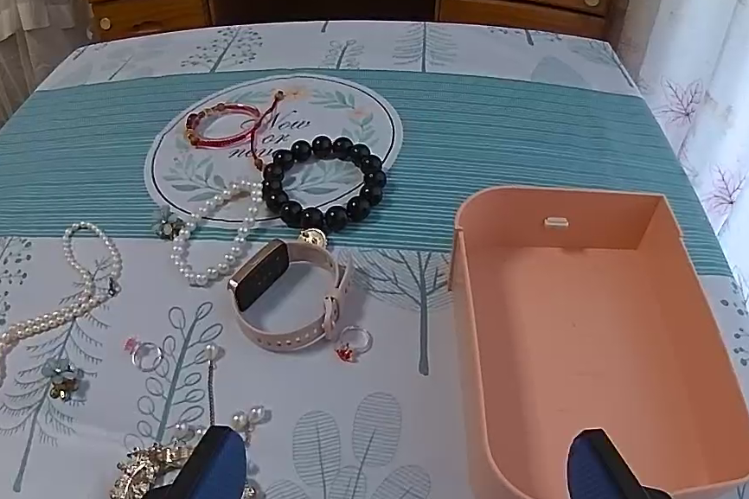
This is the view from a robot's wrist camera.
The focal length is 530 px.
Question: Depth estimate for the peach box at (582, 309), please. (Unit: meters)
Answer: 0.295 meters

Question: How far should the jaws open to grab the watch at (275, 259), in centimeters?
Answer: 6.9 centimeters

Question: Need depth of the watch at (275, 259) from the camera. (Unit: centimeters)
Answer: 29.4 centimeters

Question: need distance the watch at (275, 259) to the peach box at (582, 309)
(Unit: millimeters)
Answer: 178 millimeters

